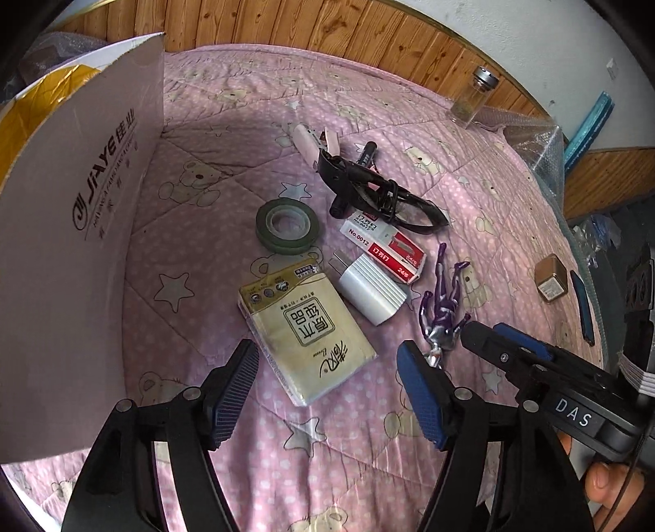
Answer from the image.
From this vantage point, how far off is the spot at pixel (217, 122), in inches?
about 9.0 in
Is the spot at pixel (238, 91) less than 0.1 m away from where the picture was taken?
no
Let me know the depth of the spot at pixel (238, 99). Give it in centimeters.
about 26.4 cm
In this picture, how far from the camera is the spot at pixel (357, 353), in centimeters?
about 13.8 cm
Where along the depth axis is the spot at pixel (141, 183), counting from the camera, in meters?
about 0.164 m
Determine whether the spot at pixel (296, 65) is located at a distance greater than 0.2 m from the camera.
yes
